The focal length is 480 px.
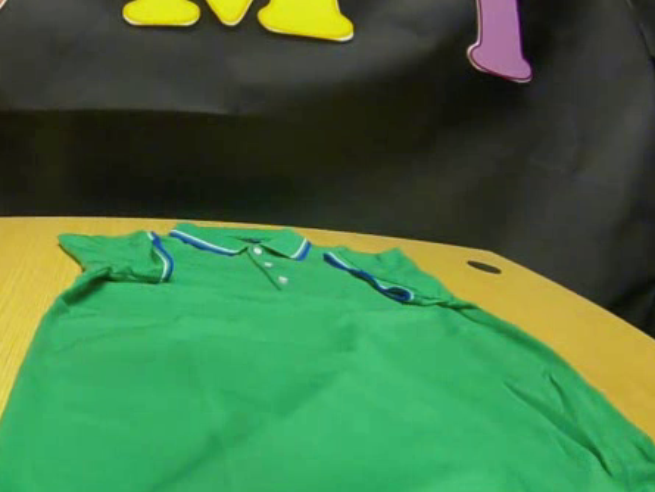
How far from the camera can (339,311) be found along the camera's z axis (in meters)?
0.400

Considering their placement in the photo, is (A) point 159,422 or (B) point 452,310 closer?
(A) point 159,422

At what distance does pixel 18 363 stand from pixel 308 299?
252 millimetres

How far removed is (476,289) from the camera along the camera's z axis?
575mm

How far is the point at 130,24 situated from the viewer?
607 millimetres

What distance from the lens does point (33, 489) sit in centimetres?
13.0

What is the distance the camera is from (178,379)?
0.242m

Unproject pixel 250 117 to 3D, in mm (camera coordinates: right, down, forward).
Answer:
(-93, -216, 685)

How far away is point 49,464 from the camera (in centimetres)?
14.8

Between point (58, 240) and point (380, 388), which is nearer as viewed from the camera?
point (380, 388)

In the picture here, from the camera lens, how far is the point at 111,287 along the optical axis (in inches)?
13.73

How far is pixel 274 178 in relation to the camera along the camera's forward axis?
72.3 cm

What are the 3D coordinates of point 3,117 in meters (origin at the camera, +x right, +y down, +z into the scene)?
(-0.424, -0.242, 0.550)

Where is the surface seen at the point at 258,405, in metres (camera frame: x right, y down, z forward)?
(-0.034, 0.095, 0.237)

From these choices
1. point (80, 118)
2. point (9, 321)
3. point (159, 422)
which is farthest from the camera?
point (80, 118)

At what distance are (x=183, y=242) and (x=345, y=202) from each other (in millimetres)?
339

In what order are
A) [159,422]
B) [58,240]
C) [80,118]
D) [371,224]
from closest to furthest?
1. [159,422]
2. [58,240]
3. [80,118]
4. [371,224]

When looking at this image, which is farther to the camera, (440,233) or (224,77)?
(440,233)

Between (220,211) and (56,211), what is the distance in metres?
0.244

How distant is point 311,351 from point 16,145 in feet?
1.802

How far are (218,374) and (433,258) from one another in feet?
1.600

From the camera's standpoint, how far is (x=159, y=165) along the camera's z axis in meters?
0.657

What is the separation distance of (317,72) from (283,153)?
161 mm
